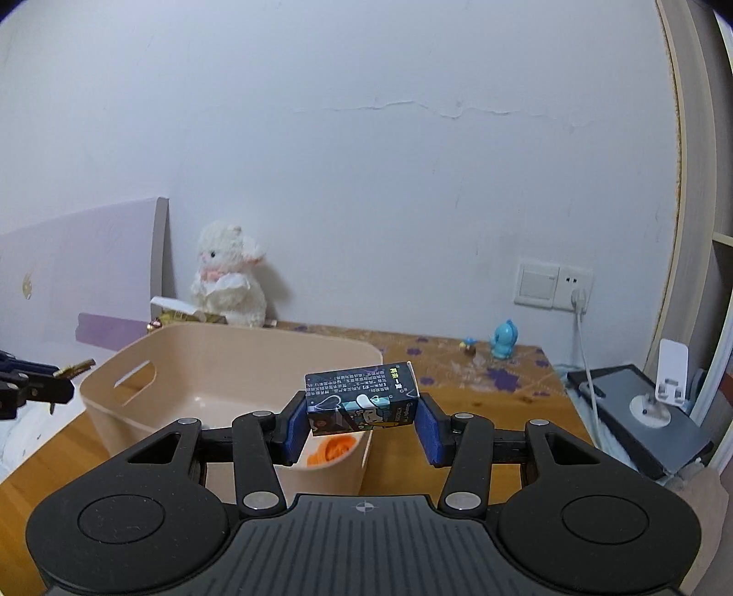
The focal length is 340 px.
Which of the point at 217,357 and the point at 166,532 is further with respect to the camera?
the point at 217,357

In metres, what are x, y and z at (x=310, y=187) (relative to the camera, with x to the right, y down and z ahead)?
(-0.109, -0.265, 0.631)

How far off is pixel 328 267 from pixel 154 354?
0.39 metres

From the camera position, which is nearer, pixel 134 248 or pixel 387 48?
pixel 387 48

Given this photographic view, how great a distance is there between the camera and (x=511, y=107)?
0.51 meters

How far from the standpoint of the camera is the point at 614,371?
59.9 centimetres

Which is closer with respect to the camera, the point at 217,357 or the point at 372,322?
the point at 217,357

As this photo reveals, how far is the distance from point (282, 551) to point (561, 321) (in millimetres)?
732

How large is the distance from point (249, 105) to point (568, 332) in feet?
2.73

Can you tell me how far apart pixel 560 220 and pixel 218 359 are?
0.64 m

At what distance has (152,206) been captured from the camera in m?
0.65

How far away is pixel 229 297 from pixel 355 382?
1.737 ft

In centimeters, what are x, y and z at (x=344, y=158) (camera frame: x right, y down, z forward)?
(-4.1, -31.3, 60.0)

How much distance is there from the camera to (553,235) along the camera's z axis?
583mm

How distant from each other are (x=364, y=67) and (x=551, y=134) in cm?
38.1

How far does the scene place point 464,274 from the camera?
2.108ft

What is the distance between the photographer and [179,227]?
70.4cm

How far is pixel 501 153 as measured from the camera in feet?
1.80

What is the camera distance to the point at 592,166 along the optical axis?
51.5cm

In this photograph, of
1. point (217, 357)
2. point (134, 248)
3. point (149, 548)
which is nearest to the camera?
point (149, 548)

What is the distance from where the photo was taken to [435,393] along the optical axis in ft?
1.63

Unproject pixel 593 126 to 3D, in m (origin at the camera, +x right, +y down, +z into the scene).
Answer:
(0.450, -0.388, 0.482)

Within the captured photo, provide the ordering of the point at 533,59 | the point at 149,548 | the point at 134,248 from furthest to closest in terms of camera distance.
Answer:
the point at 134,248 → the point at 533,59 → the point at 149,548
